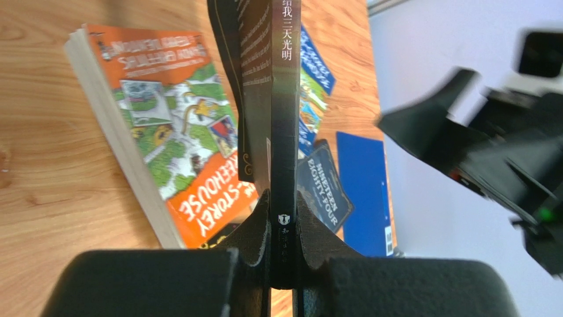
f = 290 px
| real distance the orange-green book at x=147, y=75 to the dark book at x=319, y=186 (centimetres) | 31 |
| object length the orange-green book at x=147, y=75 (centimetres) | 20 |
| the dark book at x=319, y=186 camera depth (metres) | 0.48 |
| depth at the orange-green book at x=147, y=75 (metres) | 0.25 |
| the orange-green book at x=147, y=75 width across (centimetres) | 13 |
